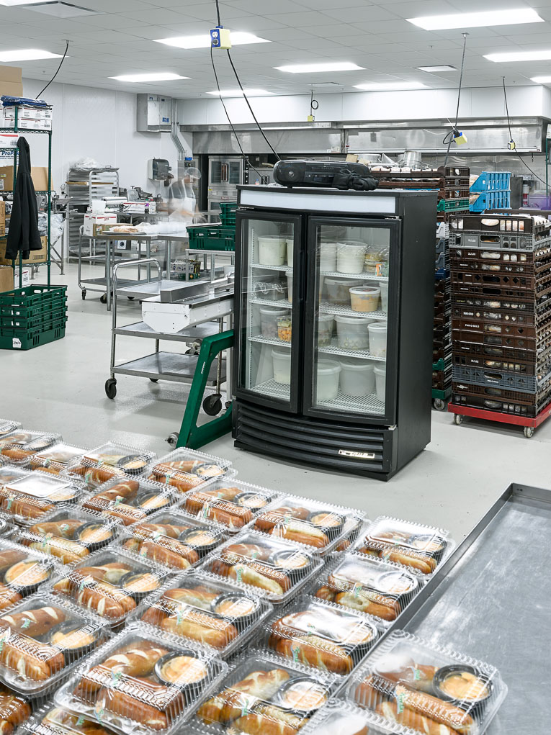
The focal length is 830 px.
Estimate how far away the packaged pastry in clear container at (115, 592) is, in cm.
140.6
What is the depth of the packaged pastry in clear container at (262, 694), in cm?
113.9
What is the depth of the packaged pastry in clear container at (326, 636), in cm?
128.3
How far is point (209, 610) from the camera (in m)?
1.325
